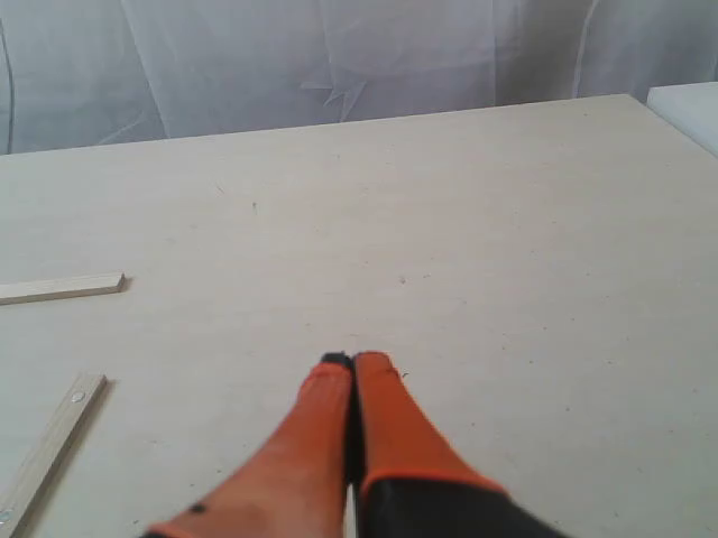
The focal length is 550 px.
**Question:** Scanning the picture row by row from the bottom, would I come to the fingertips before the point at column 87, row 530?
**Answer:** no

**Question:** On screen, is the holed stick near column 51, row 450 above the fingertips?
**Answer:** no

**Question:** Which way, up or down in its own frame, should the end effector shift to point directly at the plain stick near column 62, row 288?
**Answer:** down

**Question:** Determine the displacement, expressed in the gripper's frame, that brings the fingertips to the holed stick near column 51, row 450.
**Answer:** 16.9 cm left, then 14.4 cm down, then 15.3 cm forward

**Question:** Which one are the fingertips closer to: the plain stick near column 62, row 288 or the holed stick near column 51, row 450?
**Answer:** holed stick

